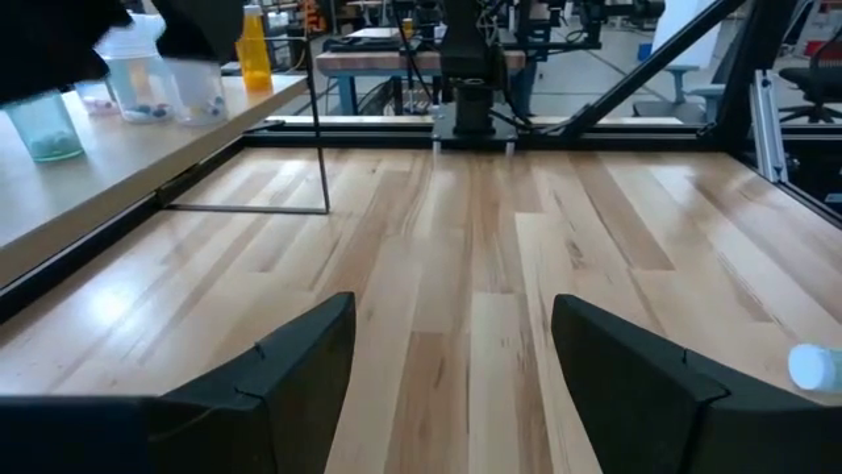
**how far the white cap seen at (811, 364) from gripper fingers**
about 26.6 centimeters

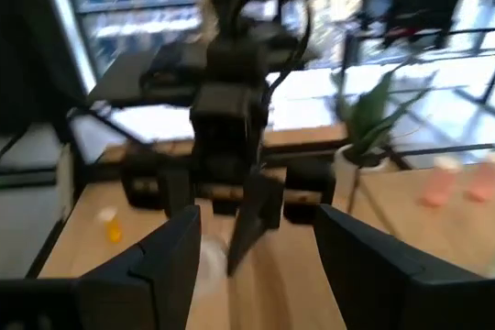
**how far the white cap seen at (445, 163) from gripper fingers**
about 33.9 centimeters

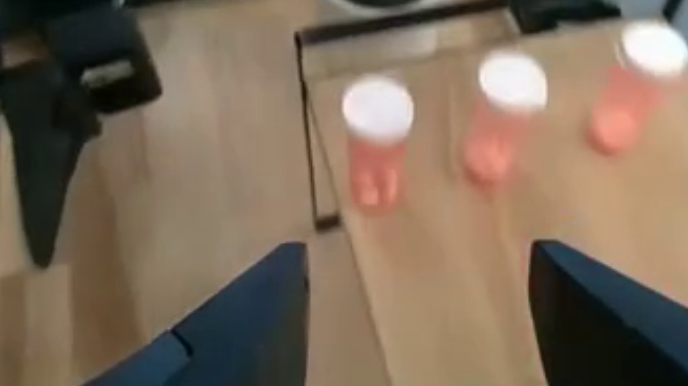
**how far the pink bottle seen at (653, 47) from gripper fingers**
about 19.9 centimeters

